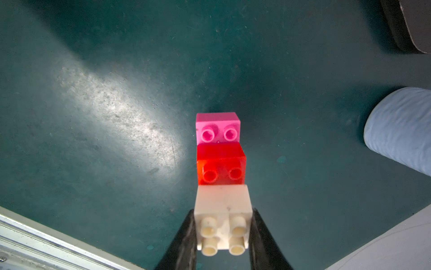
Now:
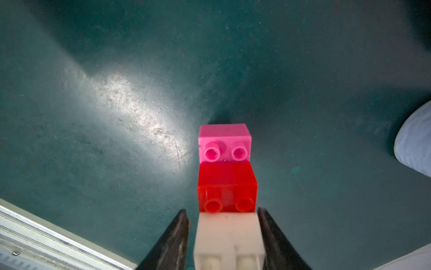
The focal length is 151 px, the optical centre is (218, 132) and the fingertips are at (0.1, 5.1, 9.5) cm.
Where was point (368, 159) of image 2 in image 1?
[343, 147]
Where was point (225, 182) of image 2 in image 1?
[219, 157]
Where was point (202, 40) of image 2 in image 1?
[194, 42]
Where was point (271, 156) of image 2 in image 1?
[258, 148]
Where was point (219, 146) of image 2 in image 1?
[213, 129]
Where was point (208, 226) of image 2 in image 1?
[206, 194]
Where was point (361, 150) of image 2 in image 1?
[337, 139]
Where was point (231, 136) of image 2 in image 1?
[223, 120]
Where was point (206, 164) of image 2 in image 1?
[203, 144]
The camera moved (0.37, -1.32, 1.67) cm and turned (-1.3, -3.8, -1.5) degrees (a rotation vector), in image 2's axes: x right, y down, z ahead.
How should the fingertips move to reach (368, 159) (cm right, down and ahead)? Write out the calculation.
In image 1: (343, 147)
Lens distortion: small, but non-square pixels can throw off triangulation
Depth by eye ≈ 22.6 cm
Right of the camera ≈ 22.6 cm
Down from the camera ≈ 3.7 cm
Offset = (right, down, depth) - fingertips = (22.6, 3.7, 22.6) - (0.1, 5.1, 9.5) = (22.5, -1.4, 13.1) cm
Between the fingers? no
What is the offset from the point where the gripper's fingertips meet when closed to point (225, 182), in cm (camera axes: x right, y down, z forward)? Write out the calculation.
In image 1: (219, 157)
Lens distortion: small
Corrected for the turn = (219, 157) rotated by (1.3, 3.8, 1.5) degrees = (228, 154)
Shift in y = 154 - 182 = -28 px
Pixels from centre = 154 - 132 = 22 px
Depth = (focal length × move down - pixels from centre × move ahead) / shift = (151 × (-1.32) - 22 × 1.67) / (-28) = (-199.32 - 36.74) / (-28) = -236.06 / (-28) = 8.4 cm
Right of the camera ≈ 0.4 cm
Down from the camera ≈ 2.6 cm
Offset = (right, down, depth) - fingertips = (0.4, 2.6, 8.4) - (0.1, 5.1, 9.5) = (0.3, -2.5, -1.1) cm
Between the fingers? no
